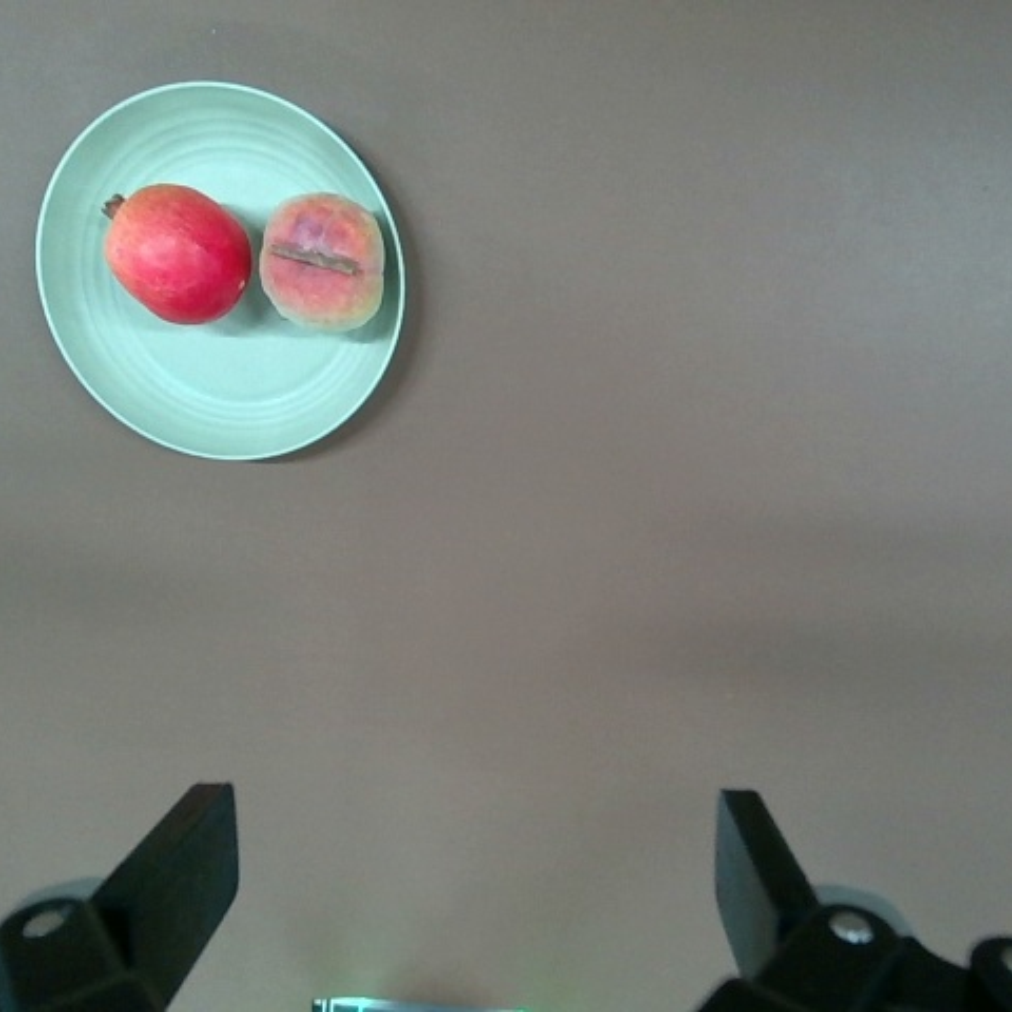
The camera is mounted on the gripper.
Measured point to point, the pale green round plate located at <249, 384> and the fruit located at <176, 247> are 10.7cm apart.
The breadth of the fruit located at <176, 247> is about 7.8cm.
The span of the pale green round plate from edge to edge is 22.7cm.
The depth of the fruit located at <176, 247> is 45.4cm.
